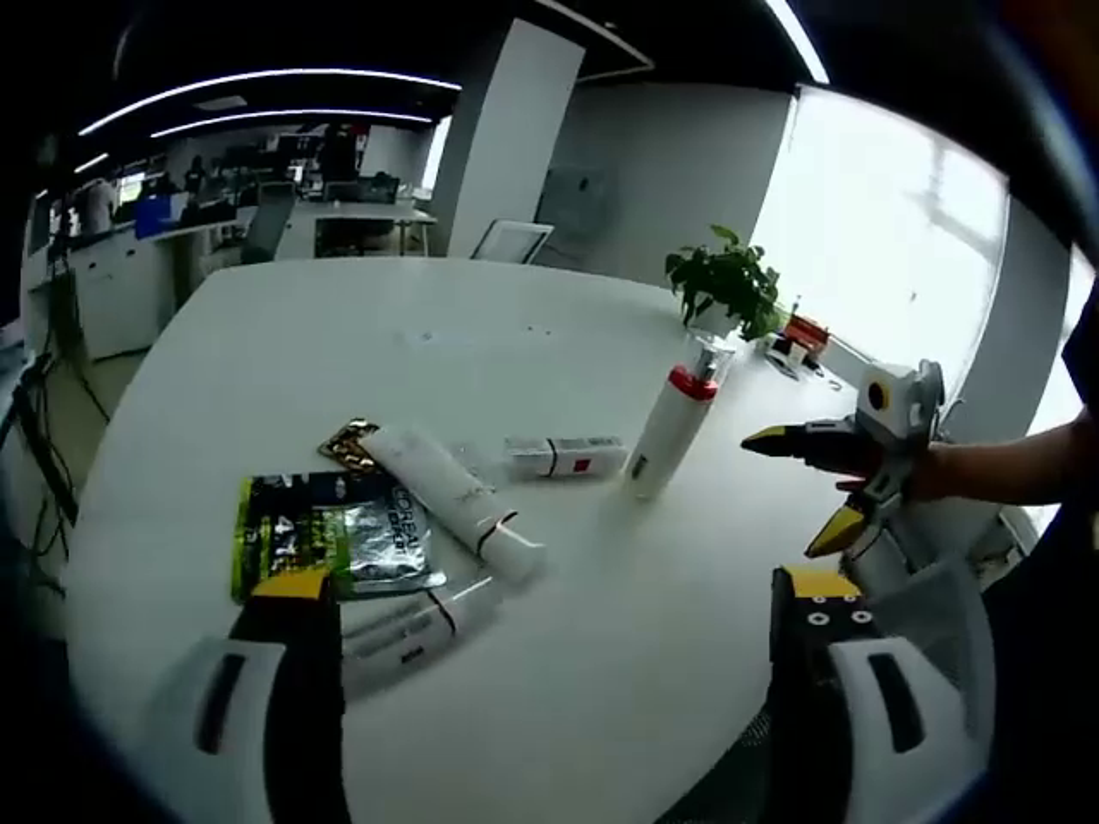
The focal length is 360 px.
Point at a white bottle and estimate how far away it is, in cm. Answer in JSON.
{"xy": [689, 393], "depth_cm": 28.7}
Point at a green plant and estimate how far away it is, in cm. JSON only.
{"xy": [727, 275], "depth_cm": 89.3}
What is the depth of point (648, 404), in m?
0.531
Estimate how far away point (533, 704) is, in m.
0.163
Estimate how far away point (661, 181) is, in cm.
249.9
